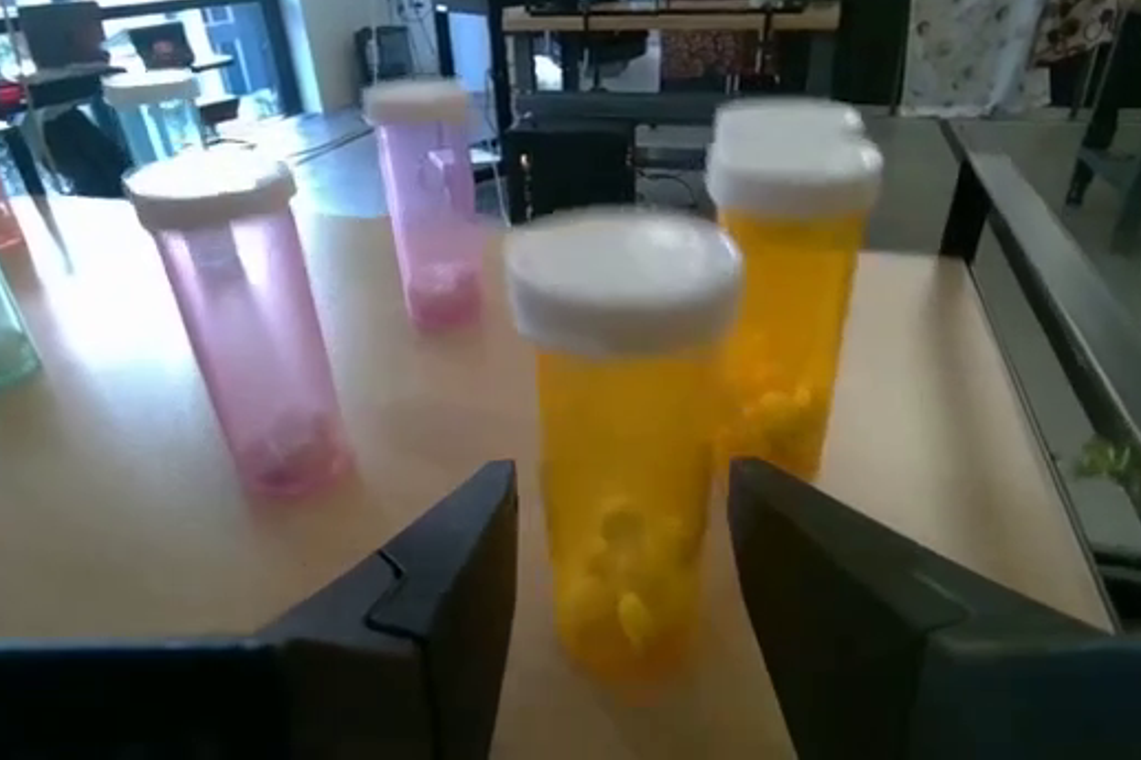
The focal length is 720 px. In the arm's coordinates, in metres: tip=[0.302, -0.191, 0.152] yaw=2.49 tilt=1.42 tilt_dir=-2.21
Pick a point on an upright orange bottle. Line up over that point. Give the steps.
Upright orange bottle: at (617, 443)
Spot straight below the gripper: (635, 486)
Offset right in the picture ≈ -0.002 m
Offset up in the picture ≈ -0.018 m (measured in the arm's xy plane; from this camera angle, the point appears above the landing spot)
Picture right, in the arm's axes = (cos(yaw), sin(yaw)) = (cos(2.49), sin(2.49)) = (-0.795, 0.606)
Picture up, in the arm's axes = (-sin(yaw), cos(yaw)) = (-0.606, -0.795)
Move = offset right × picture right + offset up × picture up = -0.002 × (-0.795, 0.606) + (-0.018) × (-0.606, -0.795) = (0.012, 0.013) m
New position = tip + move = (0.302, -0.191) + (0.012, 0.013) = (0.314, -0.178) m
Length of the move = √(0.012² + 0.013²) = 0.018 m
Lined up to begin with (within 0.02 m)? 0.018 < 0.02, so yes
